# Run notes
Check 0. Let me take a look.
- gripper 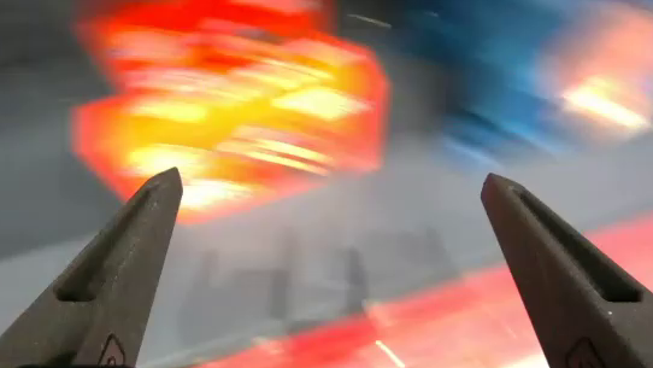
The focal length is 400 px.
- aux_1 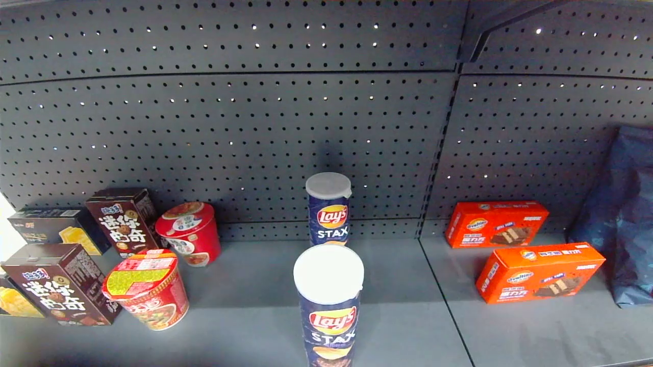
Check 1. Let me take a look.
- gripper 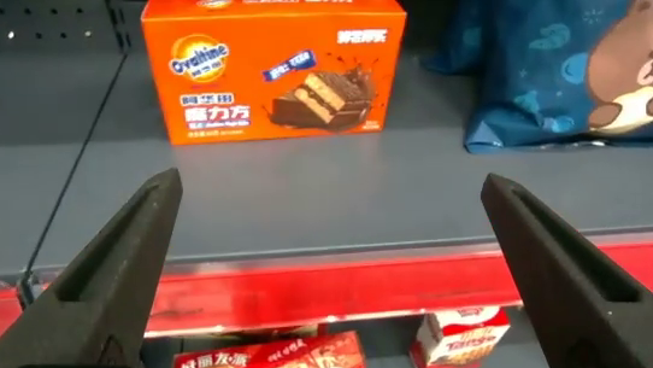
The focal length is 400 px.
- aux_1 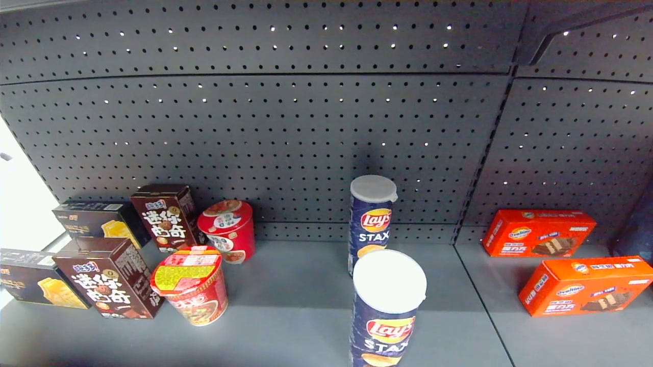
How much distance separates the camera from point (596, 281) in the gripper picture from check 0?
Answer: 0.084 m
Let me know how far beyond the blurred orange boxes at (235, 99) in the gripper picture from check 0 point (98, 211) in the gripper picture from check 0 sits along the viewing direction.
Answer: 0.063 m
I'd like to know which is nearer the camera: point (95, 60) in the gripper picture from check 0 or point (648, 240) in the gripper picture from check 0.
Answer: point (648, 240) in the gripper picture from check 0
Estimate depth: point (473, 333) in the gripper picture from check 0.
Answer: 0.293 m
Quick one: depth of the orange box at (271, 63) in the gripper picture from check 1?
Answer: 0.285 m
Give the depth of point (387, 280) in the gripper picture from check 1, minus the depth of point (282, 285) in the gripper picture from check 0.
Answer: -0.044 m
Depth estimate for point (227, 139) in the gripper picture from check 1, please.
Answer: 0.321 m
